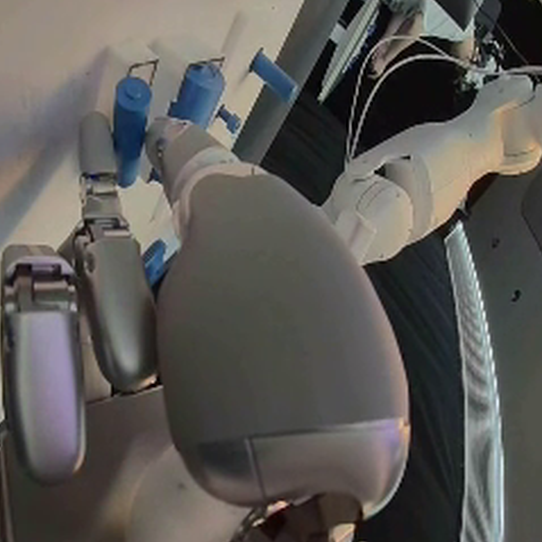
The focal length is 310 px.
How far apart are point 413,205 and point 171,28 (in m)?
0.351

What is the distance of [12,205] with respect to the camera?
92 mm

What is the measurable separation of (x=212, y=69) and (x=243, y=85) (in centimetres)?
12.1

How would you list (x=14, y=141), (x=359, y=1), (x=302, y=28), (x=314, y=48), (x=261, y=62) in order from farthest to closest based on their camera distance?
1. (x=359, y=1)
2. (x=314, y=48)
3. (x=302, y=28)
4. (x=261, y=62)
5. (x=14, y=141)

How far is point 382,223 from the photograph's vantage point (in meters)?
0.368

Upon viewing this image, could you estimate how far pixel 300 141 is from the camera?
73.46 inches

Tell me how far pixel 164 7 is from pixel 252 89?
0.640 feet

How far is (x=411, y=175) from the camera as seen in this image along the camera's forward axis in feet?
1.247

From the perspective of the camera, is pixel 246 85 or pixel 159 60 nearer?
pixel 159 60

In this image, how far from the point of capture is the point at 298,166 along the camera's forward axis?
1.754m

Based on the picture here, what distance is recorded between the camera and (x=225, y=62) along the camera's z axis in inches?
7.54

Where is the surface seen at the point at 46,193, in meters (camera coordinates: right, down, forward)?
(-0.100, -0.027, 0.109)

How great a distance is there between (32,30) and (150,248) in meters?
0.277

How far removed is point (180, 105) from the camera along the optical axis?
0.136 meters

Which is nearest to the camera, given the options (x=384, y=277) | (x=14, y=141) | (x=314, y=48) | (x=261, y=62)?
(x=14, y=141)

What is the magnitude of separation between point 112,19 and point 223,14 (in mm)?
93

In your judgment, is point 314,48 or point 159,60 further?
point 314,48

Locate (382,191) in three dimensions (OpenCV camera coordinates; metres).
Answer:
(0.139, -0.072, 0.371)

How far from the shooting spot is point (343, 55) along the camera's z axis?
1.444 m

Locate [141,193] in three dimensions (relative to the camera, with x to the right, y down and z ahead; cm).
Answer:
(-9.6, -4.6, 21.2)

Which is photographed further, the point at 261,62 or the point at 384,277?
the point at 384,277

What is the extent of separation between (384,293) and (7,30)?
5.916 feet

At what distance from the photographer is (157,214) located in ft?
0.895
